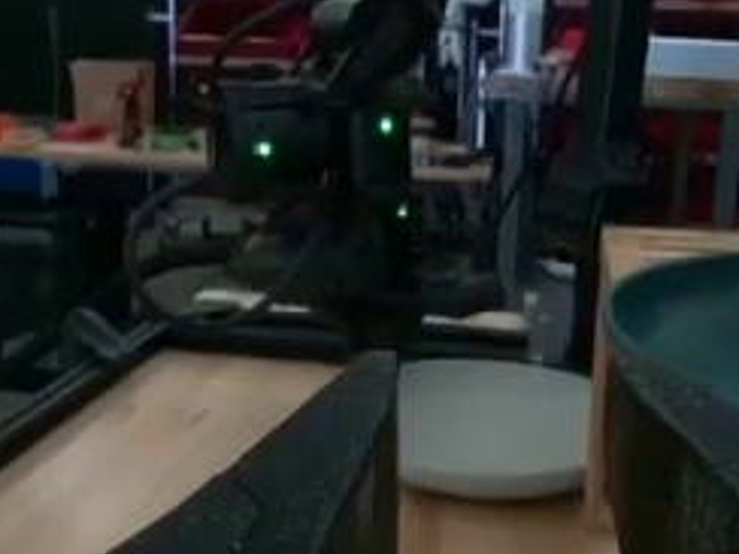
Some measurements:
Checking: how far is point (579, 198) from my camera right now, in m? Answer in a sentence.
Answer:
Point (579, 198) appears at a camera distance of 0.719 metres.
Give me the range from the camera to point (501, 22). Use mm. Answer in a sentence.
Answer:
Measured from the camera, point (501, 22) is 2605 millimetres away.
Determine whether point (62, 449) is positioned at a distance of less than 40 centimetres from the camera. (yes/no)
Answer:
no
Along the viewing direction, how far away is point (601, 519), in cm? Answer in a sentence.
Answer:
The range from the camera to point (601, 519) is 54.8 centimetres.
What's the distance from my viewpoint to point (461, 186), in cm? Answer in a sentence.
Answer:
The z-distance from the camera to point (461, 186) is 294.7 centimetres.
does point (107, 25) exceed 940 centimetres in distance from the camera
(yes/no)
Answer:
no
